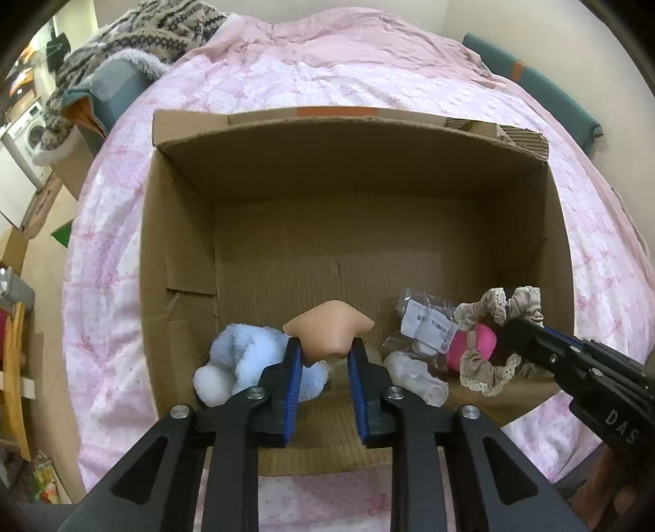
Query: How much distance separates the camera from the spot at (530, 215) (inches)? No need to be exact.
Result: Roughly 6 in.
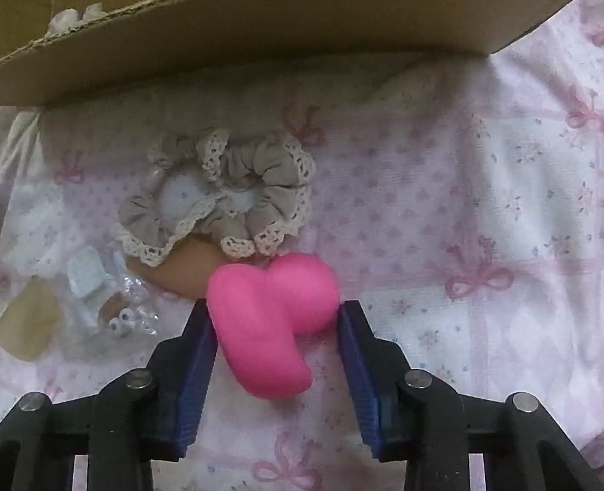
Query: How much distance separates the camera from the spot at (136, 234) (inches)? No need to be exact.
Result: Roughly 6 in.
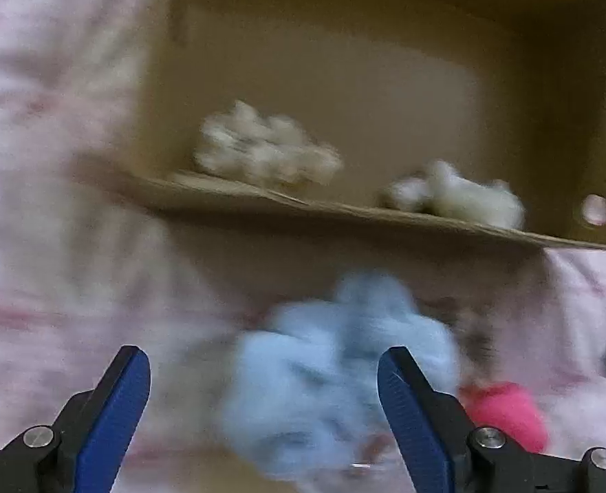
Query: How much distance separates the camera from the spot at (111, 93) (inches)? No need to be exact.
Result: Roughly 8 in.
